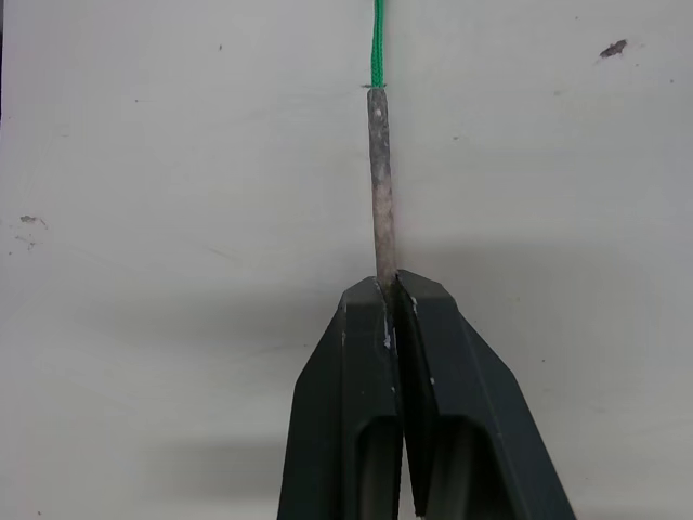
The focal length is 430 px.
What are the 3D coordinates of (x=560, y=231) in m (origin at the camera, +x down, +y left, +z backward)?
(-0.006, -0.052, -0.102)

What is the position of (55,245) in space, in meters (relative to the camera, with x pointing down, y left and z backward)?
(-0.003, 0.079, -0.114)

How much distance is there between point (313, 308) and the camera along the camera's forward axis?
10.5 centimetres

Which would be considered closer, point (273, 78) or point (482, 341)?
point (482, 341)

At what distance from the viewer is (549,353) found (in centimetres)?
10.1

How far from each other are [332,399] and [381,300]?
0.022 meters

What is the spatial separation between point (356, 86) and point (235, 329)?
6.8 centimetres

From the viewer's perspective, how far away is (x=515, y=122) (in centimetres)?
10.3

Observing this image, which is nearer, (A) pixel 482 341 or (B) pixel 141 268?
(A) pixel 482 341

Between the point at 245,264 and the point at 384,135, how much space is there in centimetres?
4.7

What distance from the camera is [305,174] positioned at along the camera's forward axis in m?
0.105

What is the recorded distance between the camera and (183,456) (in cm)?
10.7

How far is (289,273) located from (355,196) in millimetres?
25

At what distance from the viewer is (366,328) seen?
7.1 cm

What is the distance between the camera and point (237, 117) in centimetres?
10.7

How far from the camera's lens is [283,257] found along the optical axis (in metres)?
0.106

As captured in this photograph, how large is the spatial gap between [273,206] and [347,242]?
21 mm

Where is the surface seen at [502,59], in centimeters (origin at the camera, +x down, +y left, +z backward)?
(-4.9, -3.8, -10.3)

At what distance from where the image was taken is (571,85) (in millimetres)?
103

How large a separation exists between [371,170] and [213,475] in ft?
0.280
